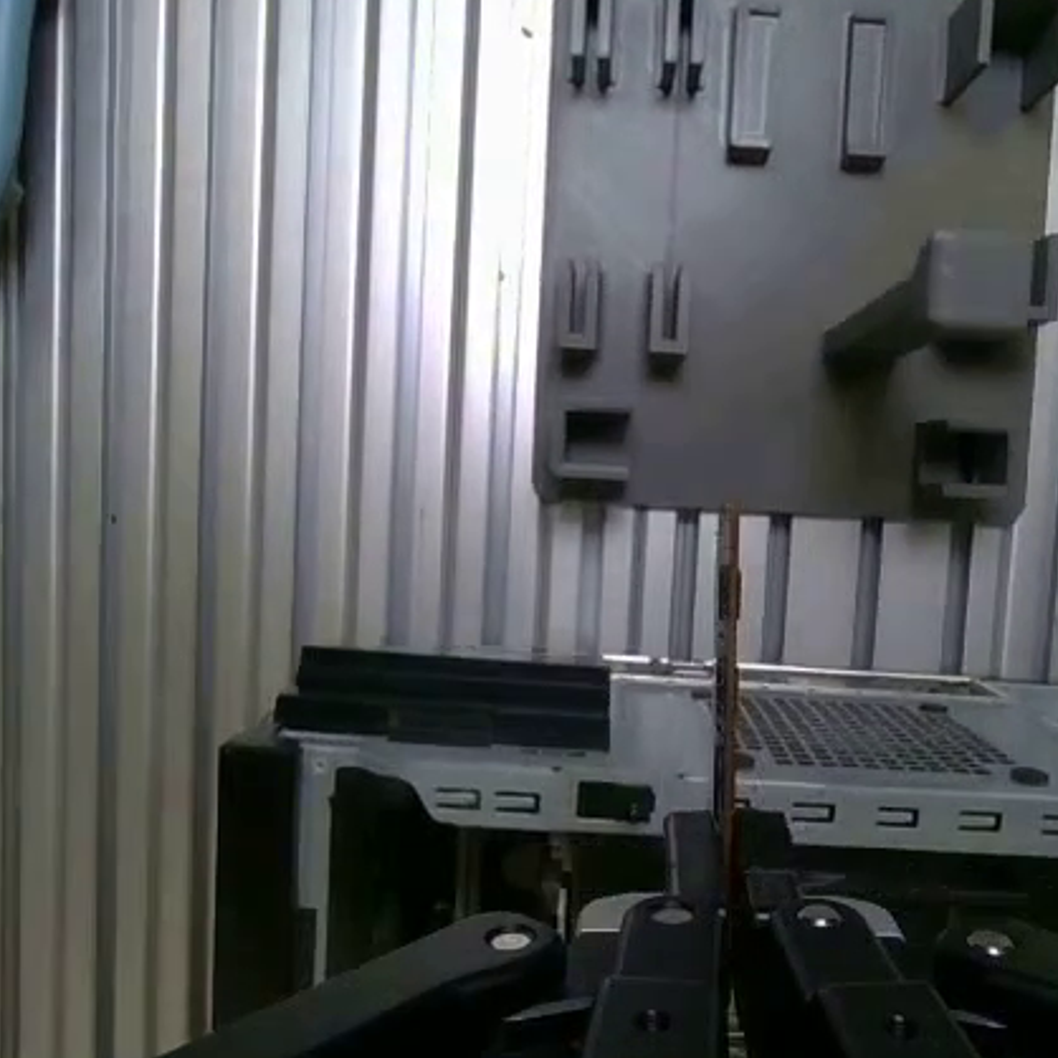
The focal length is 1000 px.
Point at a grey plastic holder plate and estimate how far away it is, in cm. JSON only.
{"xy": [803, 267], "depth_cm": 40.7}
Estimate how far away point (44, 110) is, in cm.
39.6
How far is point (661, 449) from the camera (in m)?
0.412
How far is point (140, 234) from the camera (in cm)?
40.1
